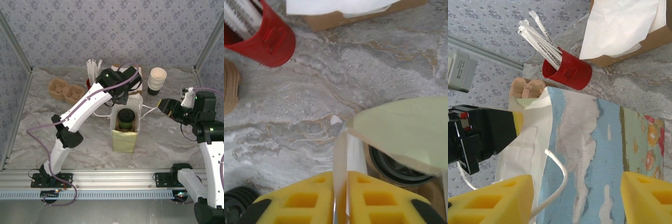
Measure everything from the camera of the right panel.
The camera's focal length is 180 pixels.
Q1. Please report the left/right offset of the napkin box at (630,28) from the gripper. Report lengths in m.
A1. 0.129 m to the right.

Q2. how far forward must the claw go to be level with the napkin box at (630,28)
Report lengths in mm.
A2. Still 391 mm.

